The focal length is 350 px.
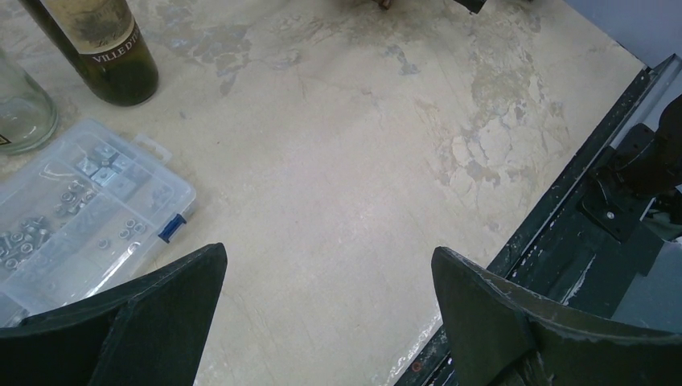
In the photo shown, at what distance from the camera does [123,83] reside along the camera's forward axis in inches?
14.17

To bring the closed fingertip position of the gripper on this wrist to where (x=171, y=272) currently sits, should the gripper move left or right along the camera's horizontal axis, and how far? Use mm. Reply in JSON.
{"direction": "left", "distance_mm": 46}

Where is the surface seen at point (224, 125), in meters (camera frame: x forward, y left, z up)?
(0.406, 0.142, 0.080)

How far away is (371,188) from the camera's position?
1.342 ft

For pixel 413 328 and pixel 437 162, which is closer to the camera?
pixel 413 328

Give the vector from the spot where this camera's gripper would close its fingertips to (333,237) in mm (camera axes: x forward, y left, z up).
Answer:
(232, 6, -23)

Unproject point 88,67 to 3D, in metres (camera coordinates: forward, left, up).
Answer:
(0.329, 0.246, 0.122)

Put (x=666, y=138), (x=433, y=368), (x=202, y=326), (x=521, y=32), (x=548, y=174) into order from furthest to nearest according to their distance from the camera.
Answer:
(x=521, y=32)
(x=548, y=174)
(x=666, y=138)
(x=433, y=368)
(x=202, y=326)

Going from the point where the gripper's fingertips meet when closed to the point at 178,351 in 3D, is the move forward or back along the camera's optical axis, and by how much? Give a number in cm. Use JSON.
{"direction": "back", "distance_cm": 4.3}

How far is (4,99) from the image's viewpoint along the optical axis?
0.308m

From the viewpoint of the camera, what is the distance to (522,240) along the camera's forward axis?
41.9cm

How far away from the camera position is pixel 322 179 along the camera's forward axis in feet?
1.320

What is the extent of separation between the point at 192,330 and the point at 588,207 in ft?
1.598

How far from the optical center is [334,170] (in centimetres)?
40.9

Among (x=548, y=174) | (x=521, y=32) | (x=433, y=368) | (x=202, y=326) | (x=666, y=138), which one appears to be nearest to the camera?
(x=202, y=326)

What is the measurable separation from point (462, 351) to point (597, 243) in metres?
0.423

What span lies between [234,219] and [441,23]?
425mm

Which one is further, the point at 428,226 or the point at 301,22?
the point at 301,22

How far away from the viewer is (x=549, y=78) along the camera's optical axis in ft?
1.735

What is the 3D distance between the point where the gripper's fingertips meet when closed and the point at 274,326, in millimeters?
224

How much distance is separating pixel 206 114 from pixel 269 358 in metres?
0.277

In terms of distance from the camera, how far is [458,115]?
0.471 meters

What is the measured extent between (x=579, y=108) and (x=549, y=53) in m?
0.105

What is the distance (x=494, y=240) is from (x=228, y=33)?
1.409ft

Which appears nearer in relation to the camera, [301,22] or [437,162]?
[437,162]

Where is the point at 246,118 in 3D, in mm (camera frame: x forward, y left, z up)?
(415, 118, 91)

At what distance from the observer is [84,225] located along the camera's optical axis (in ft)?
1.064
